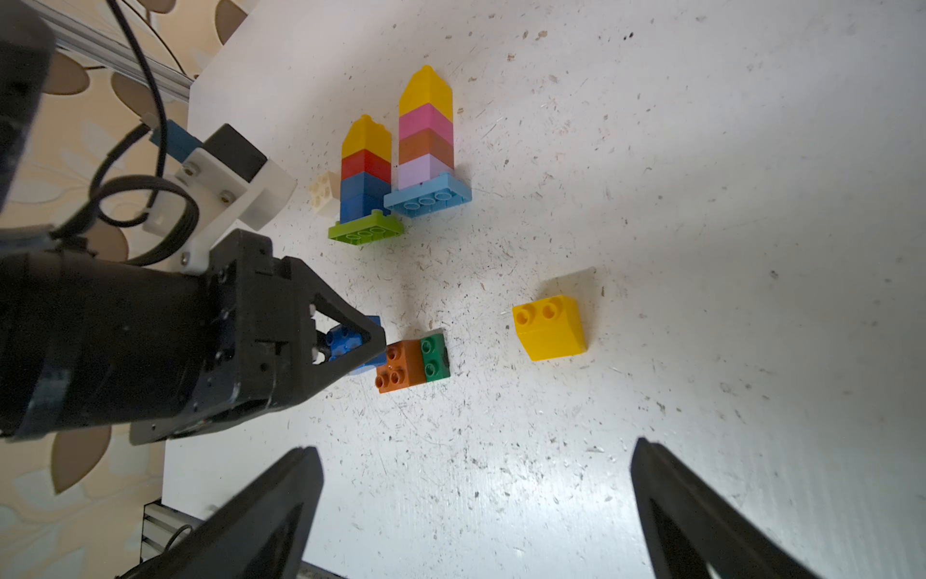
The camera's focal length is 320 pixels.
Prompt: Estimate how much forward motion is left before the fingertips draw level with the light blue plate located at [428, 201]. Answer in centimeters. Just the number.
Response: 19.2

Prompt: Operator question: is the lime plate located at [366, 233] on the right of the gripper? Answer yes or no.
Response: no

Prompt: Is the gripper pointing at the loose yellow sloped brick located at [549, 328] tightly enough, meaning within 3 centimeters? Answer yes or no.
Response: no

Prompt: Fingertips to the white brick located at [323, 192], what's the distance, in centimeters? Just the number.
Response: 30.7

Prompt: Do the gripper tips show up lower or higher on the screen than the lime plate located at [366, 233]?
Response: lower

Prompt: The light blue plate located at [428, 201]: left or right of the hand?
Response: left

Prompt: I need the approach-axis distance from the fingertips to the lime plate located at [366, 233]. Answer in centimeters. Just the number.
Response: 21.7

